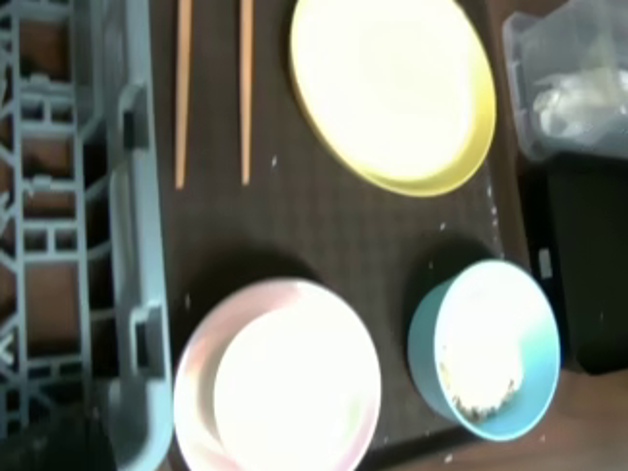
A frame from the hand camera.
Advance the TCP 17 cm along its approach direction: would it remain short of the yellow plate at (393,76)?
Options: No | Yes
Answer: Yes
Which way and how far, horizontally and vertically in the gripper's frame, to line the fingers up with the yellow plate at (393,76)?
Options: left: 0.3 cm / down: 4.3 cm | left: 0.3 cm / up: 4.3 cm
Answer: left: 0.3 cm / down: 4.3 cm
